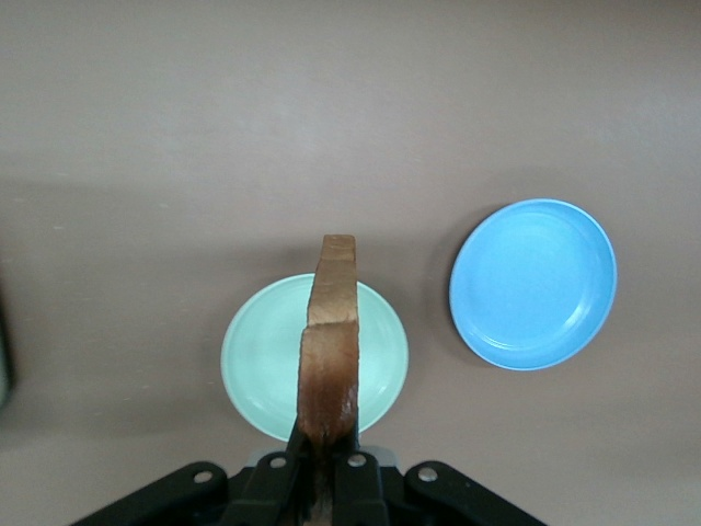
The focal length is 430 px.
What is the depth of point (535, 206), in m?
0.471
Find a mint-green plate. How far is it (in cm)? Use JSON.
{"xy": [264, 333], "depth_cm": 46.7}
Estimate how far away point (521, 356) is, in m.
0.504
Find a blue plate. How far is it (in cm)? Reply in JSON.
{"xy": [533, 271], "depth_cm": 49.3}
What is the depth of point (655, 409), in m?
0.562
